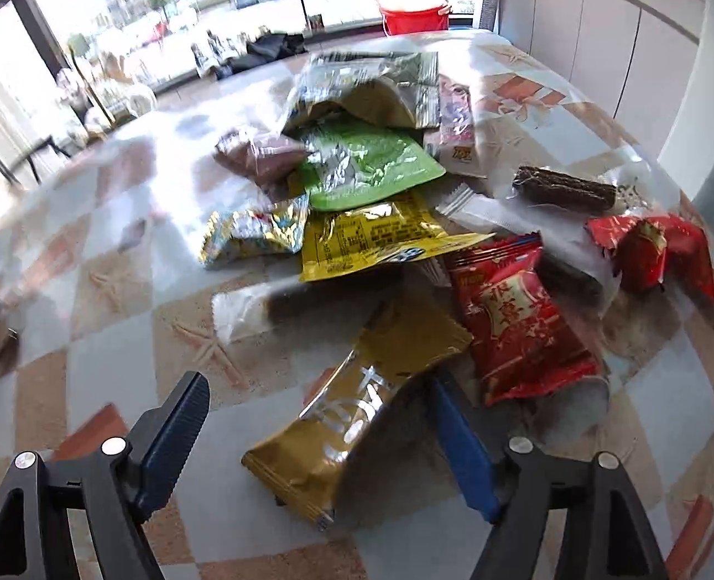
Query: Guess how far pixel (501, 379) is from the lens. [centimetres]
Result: 11.2 cm
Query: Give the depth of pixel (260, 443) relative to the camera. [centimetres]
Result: 10.7 cm
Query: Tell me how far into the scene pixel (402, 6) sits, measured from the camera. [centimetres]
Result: 104.7 cm
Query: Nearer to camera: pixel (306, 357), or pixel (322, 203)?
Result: pixel (306, 357)
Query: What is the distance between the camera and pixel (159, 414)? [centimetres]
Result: 7.9 cm
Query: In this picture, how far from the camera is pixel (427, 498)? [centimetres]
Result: 10.2 cm
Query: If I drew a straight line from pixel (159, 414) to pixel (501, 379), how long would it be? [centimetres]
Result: 11.2 cm
